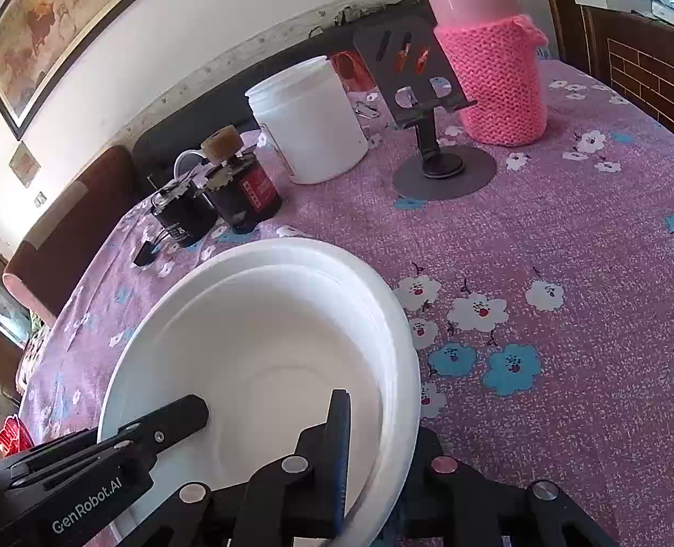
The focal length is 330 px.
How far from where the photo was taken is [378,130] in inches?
13.32

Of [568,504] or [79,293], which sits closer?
[568,504]

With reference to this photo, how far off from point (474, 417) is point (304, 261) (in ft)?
0.32

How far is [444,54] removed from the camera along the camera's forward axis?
191 millimetres

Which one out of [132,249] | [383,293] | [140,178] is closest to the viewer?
[383,293]

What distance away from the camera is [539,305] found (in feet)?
0.45

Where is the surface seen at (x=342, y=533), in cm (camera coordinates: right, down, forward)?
(0.0, 6.1, 6.1)

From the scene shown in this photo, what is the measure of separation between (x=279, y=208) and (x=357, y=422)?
0.22 m

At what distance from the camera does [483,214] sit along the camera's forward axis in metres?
0.19

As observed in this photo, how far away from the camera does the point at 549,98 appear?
0.27m

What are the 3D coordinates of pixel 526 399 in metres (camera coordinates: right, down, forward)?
(0.077, 0.050, 0.112)

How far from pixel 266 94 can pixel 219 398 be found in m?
0.23

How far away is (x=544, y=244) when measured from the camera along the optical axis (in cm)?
15.7

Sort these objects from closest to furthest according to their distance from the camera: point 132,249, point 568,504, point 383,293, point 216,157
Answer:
point 568,504 < point 383,293 < point 216,157 < point 132,249

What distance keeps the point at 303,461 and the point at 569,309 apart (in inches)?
5.22

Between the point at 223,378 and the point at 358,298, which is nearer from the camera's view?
the point at 358,298

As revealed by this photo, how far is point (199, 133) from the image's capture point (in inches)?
51.55

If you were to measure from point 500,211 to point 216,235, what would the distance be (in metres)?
0.26

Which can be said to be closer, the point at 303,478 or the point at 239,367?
the point at 303,478

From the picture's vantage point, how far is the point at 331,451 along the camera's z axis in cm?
8.1

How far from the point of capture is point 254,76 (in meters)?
1.20

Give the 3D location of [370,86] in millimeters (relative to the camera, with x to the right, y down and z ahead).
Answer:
(87, -559, 870)

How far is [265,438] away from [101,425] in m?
0.09
